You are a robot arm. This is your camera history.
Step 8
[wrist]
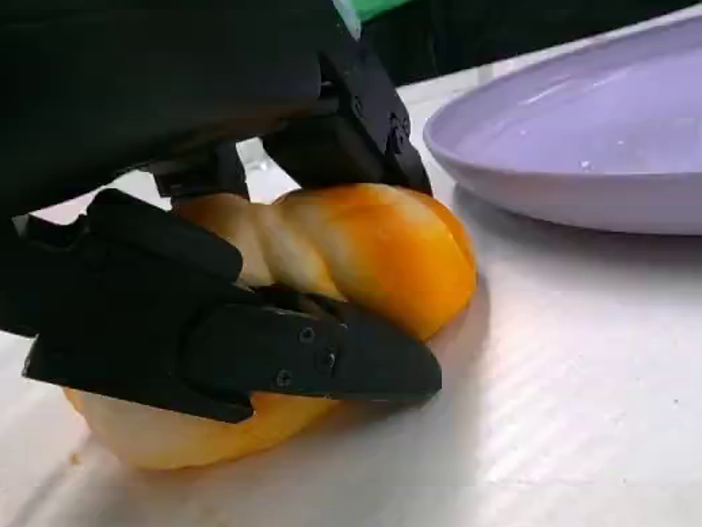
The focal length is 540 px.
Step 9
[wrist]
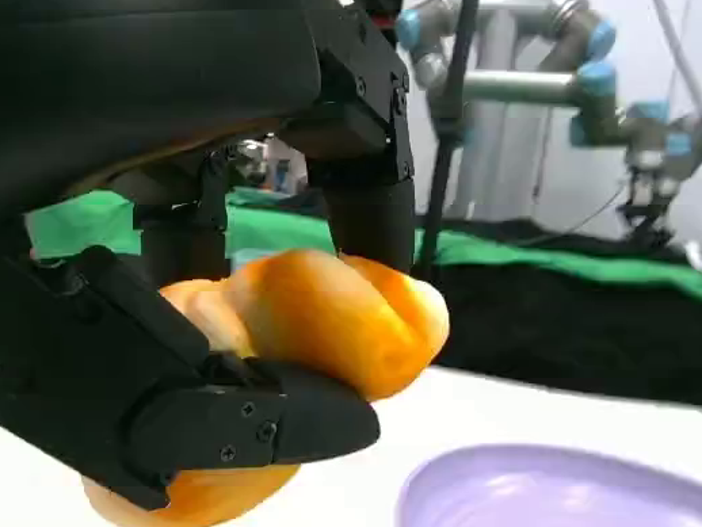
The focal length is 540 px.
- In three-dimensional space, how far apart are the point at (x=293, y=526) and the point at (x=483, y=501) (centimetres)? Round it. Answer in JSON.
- {"answer_cm": 9}
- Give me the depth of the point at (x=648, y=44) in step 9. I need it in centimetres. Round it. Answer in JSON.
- {"answer_cm": 158}
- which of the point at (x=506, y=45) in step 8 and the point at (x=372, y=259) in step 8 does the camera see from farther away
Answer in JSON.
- {"answer": "point at (x=506, y=45) in step 8"}
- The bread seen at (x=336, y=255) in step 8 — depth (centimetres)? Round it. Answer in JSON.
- {"answer_cm": 12}
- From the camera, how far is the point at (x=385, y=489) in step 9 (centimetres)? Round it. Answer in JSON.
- {"answer_cm": 28}
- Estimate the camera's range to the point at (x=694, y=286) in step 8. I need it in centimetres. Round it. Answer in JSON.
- {"answer_cm": 13}
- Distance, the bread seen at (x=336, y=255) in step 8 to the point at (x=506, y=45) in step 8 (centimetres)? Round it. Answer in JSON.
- {"answer_cm": 81}
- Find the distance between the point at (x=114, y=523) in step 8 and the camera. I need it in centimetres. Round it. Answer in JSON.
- {"answer_cm": 12}
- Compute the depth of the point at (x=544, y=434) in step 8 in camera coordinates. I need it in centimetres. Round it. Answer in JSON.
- {"answer_cm": 10}
